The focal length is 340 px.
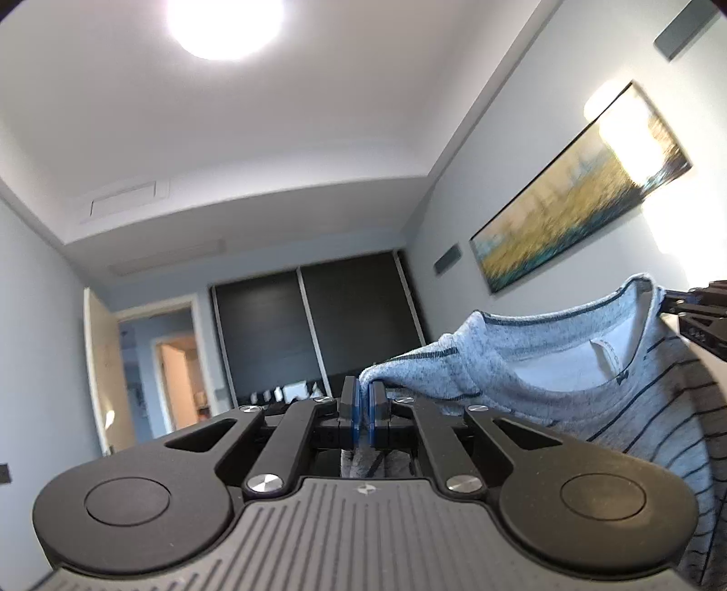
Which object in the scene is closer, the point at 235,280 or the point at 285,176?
the point at 285,176

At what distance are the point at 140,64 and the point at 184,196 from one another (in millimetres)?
917

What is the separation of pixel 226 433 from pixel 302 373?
2.425 meters

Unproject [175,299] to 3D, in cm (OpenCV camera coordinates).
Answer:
(-148.5, -5.2, 234.1)

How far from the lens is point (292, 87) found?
1.566 metres

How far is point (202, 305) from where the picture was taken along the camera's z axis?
238.7 cm

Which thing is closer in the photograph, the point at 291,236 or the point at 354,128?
the point at 354,128

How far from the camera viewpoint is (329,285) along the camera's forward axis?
2.665 meters

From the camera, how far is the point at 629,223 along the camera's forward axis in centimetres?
99.3

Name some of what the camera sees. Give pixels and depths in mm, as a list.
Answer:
- pale door leaf (97, 368): 1637 mm

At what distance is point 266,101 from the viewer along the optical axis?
1603mm

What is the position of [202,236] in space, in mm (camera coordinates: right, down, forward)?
(-1149, -490, 2150)

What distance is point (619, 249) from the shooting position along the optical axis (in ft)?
3.494

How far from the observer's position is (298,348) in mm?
2469

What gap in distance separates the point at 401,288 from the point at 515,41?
2064mm

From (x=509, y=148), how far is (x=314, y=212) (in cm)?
138.8

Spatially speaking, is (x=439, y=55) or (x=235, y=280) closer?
(x=439, y=55)

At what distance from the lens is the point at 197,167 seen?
74.21 inches
